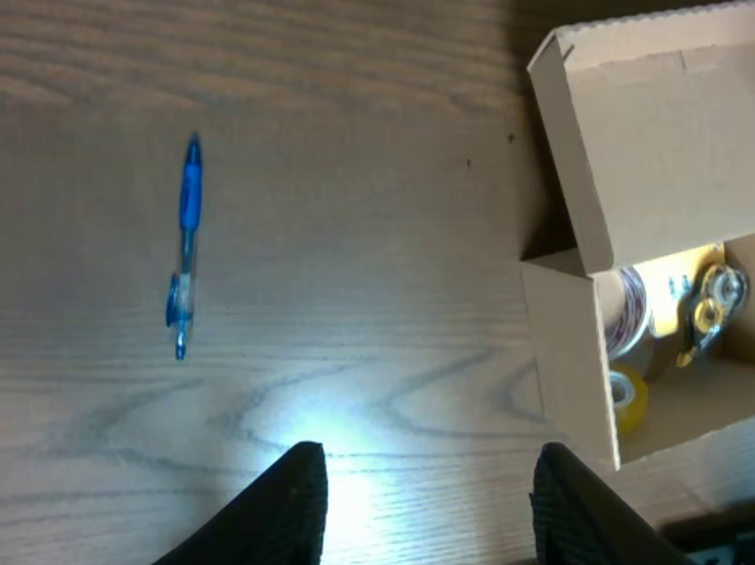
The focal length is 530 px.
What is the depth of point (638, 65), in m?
0.342
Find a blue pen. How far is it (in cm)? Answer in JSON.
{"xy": [179, 306], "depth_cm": 34.5}
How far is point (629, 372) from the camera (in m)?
0.404
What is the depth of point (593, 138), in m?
0.334
